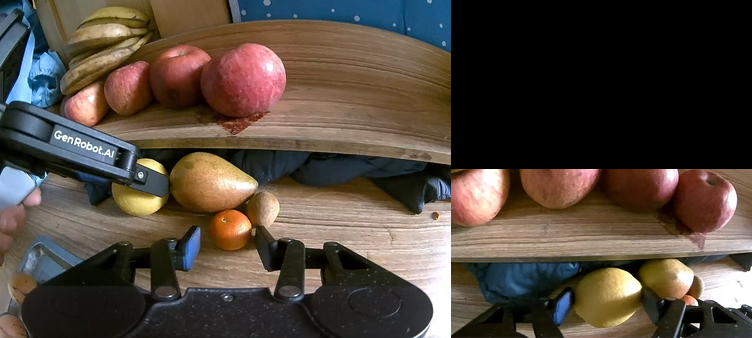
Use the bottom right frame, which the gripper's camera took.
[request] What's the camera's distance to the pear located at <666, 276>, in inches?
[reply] 6.3 inches
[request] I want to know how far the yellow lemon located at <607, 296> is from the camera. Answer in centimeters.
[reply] 13.7 centimeters
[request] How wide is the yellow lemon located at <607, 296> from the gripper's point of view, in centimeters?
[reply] 5.2 centimeters
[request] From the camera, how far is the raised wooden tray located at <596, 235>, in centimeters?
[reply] 14.2 centimeters
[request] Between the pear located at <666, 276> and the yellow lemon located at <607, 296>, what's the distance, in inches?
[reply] 2.4 inches
